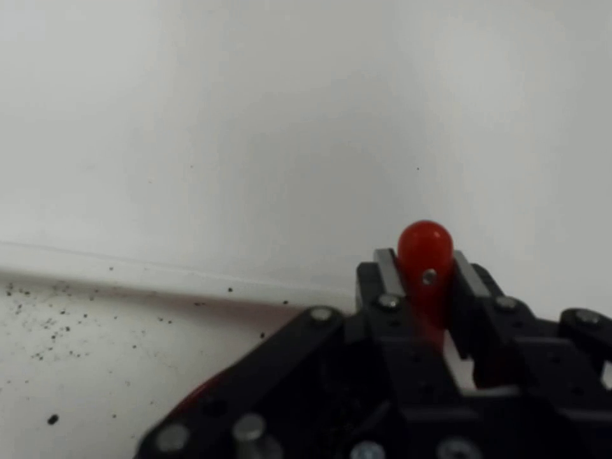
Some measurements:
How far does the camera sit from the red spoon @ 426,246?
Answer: about 15.2 centimeters
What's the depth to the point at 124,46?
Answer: about 25.1 centimeters
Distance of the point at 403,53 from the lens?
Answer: about 26.7 centimeters
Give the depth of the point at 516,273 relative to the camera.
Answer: about 25.5 centimeters
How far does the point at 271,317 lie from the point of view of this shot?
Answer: about 23.3 centimeters
